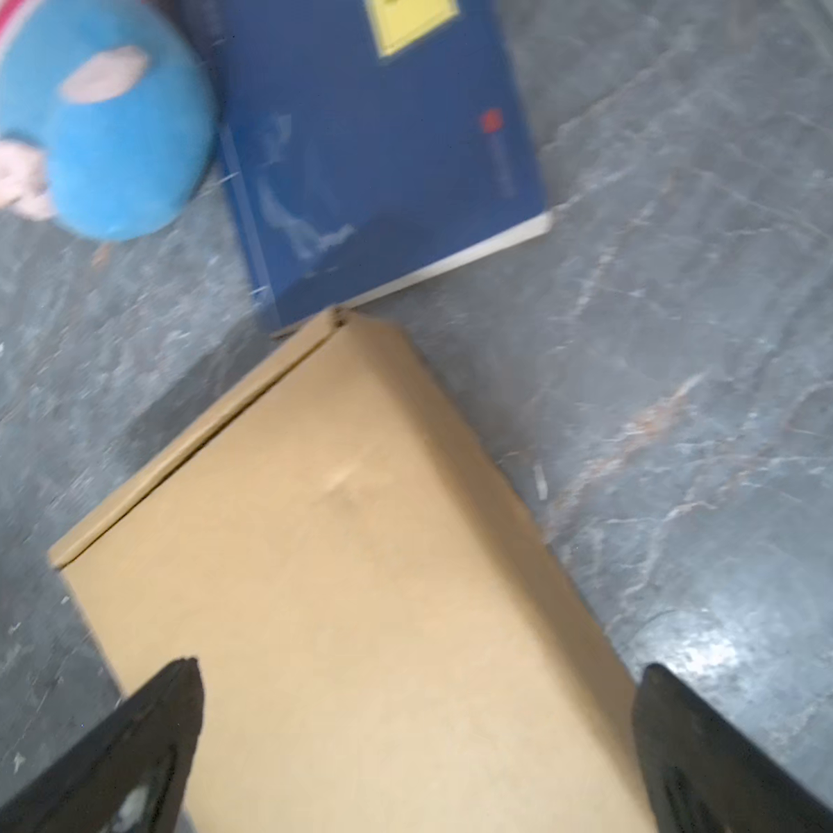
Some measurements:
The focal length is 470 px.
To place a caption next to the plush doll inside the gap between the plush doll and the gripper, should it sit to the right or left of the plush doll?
Right

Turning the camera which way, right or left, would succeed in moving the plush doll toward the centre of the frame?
Left

